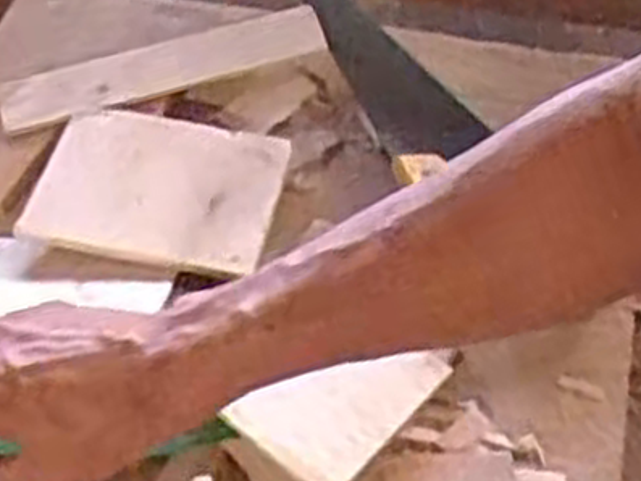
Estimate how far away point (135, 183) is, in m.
0.83
